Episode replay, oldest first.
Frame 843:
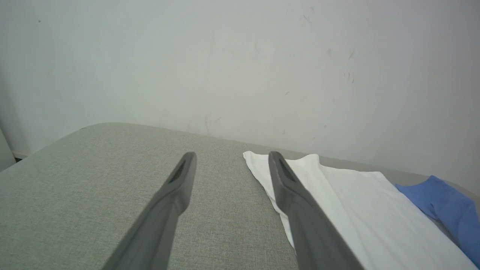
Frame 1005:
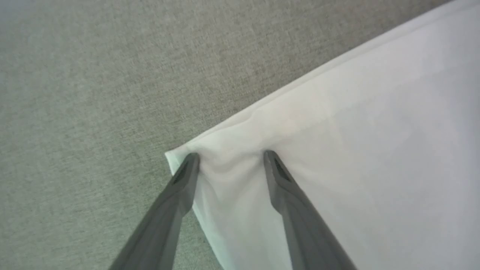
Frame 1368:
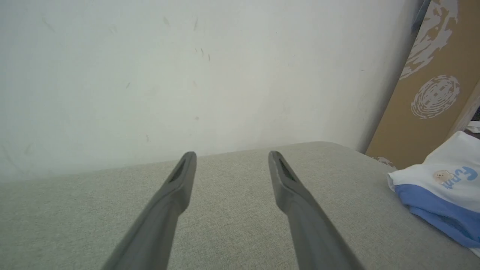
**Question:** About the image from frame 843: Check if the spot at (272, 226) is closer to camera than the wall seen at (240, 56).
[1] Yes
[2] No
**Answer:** [1] Yes

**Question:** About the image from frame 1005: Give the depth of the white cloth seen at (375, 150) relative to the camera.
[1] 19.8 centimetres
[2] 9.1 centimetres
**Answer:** [2] 9.1 centimetres

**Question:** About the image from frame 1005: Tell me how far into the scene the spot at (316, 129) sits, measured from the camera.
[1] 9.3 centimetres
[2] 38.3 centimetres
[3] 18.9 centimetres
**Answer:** [1] 9.3 centimetres

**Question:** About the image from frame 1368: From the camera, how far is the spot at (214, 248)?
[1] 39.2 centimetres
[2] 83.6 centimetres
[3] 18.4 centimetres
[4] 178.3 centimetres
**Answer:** [3] 18.4 centimetres

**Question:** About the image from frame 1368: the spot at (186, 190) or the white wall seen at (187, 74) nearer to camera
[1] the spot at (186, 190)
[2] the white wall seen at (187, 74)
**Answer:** [1] the spot at (186, 190)

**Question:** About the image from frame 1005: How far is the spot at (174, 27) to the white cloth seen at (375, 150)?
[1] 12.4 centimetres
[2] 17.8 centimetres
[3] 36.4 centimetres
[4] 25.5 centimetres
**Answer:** [1] 12.4 centimetres

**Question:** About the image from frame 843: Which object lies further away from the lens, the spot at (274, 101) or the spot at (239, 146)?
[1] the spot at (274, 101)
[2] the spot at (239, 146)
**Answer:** [1] the spot at (274, 101)

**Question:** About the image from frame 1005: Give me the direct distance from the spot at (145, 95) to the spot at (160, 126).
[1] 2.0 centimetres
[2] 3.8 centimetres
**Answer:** [1] 2.0 centimetres

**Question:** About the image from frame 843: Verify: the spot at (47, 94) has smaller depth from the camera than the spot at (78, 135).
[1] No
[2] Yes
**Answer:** [1] No

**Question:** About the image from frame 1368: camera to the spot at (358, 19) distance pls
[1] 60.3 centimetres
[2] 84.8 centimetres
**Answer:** [1] 60.3 centimetres

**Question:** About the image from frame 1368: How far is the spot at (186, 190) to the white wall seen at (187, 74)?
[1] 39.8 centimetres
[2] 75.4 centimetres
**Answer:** [1] 39.8 centimetres

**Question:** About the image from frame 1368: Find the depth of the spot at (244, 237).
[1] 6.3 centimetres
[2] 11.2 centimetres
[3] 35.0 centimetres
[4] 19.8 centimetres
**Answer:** [4] 19.8 centimetres

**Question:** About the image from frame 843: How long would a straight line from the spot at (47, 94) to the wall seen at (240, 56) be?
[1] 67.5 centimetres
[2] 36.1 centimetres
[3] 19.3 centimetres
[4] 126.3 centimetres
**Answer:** [1] 67.5 centimetres

